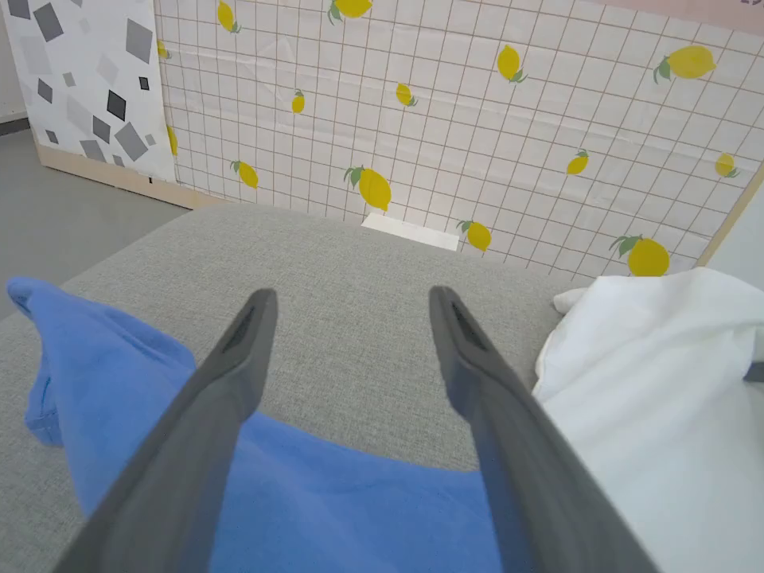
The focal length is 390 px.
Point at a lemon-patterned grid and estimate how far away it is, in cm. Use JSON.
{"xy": [669, 114], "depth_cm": 66.5}
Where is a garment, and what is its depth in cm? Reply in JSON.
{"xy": [333, 508], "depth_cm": 17.5}
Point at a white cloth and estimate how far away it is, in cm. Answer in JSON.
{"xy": [711, 450], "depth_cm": 21.5}
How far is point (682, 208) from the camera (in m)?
0.726
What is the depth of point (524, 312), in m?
0.318
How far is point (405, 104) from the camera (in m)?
0.817
